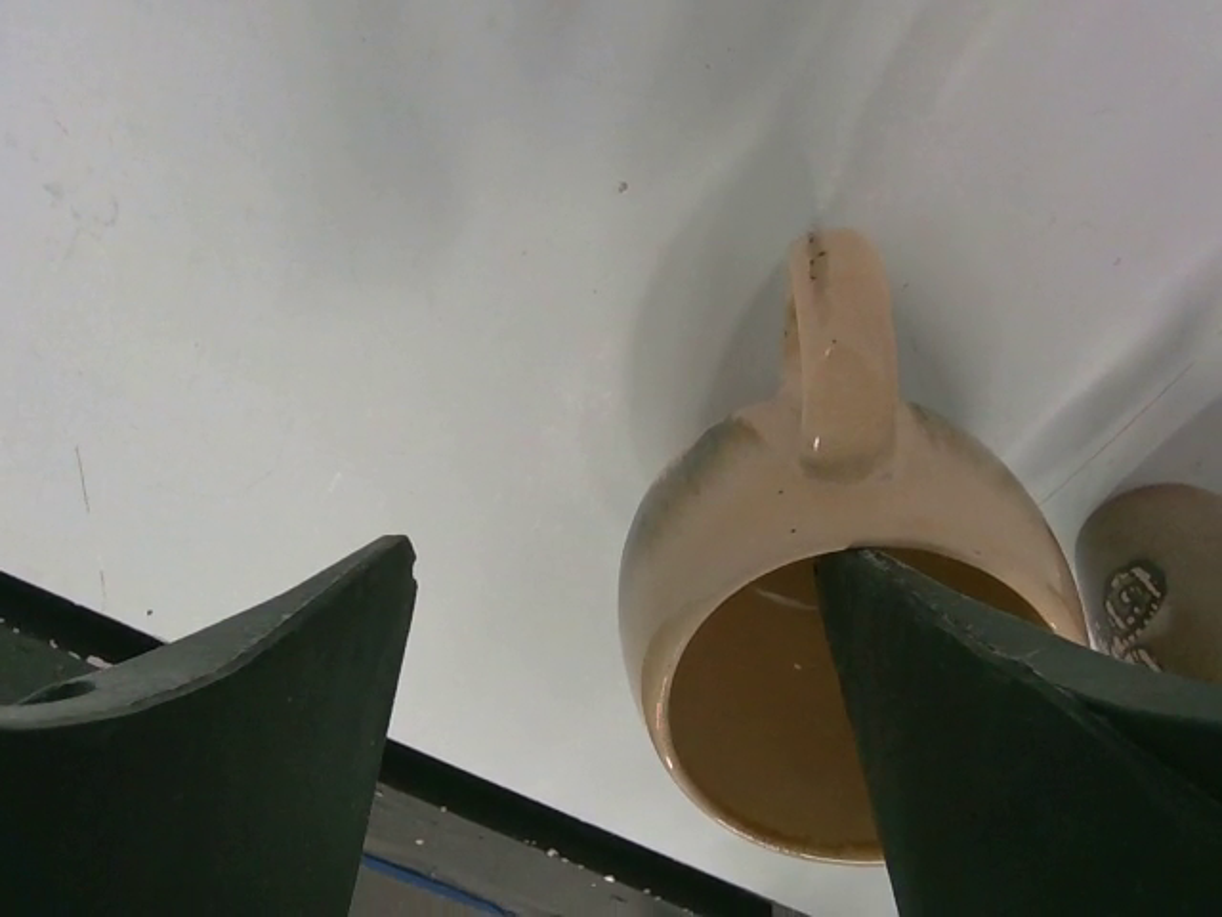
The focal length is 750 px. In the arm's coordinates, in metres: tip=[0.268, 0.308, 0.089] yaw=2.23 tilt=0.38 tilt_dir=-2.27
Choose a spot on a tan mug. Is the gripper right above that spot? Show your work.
Tan mug: at (764, 537)
Where the gripper would land: (637, 398)
Offset right in the image ≈ 0.029 m
Offset up in the image ≈ 0.007 m (as if seen from straight overhead; perspective puts the point's pixel below the landing spot)
Image right, in the arm's axes = (cos(yaw), sin(yaw)) = (cos(2.23), sin(2.23)) = (-0.612, 0.790)
Image up, in the arm's axes = (-sin(yaw), cos(yaw)) = (-0.790, -0.612)
Move = offset right · image right + offset up · image up = 0.029 · (-0.612, 0.790) + 0.007 · (-0.790, -0.612) = (-0.023, 0.019) m
New position = tip + move = (0.268, 0.308) + (-0.023, 0.019) = (0.245, 0.327) m
Distance to move = √((-0.023)² + 0.019²) = 0.030 m
Lined up (within 0.02 m)? 0.030 ≥ 0.02, so no
